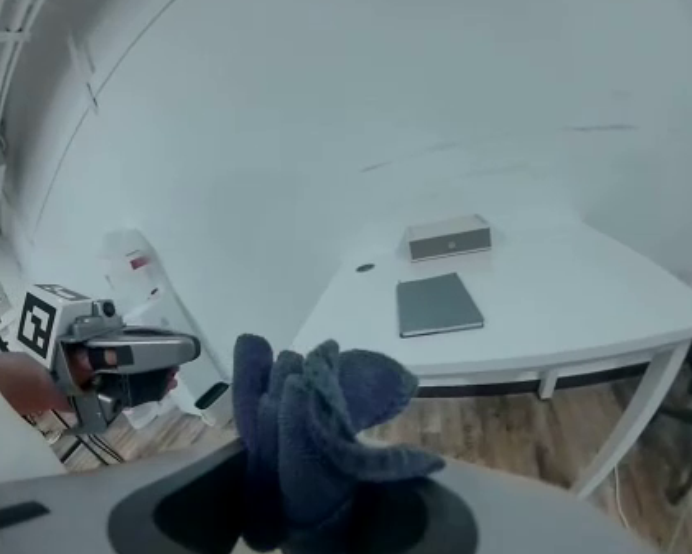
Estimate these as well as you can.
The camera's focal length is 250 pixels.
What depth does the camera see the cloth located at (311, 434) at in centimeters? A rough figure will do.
7
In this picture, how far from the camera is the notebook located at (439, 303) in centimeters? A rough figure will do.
49
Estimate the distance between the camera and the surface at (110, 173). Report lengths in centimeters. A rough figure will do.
93
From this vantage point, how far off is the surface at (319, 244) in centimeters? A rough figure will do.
93
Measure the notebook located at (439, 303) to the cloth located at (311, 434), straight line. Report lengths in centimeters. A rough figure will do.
46
